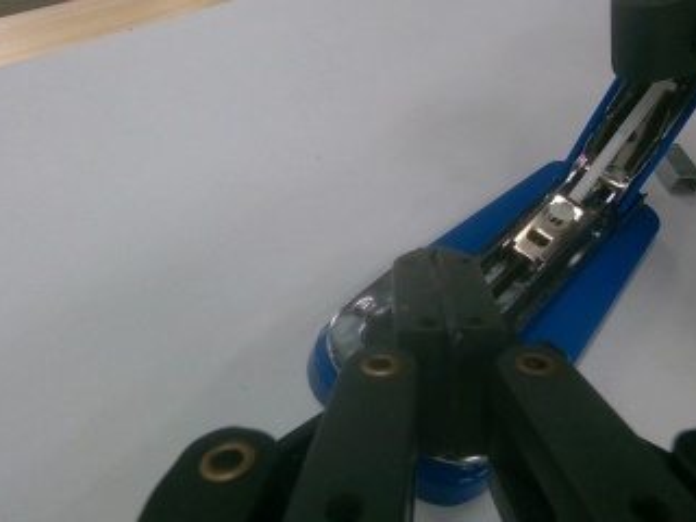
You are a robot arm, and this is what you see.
distance from pixel (431,329) to the metal staple channel located at (620,125) ... 11 cm
distance from pixel (279,238) to pixel (172,44) ... 15 cm
distance from pixel (370,403) to pixel (83,101) ... 21 cm
distance from pixel (116,249) to pixel (560,307) ... 14 cm
closest between pixel (279,238) and pixel (172,44) ... Pixel (279,238)
estimated depth of the metal staple channel located at (620,125) ... 14 cm
pixel (116,249) depth (from camera) ... 16 cm
range to pixel (83,101) ... 21 cm
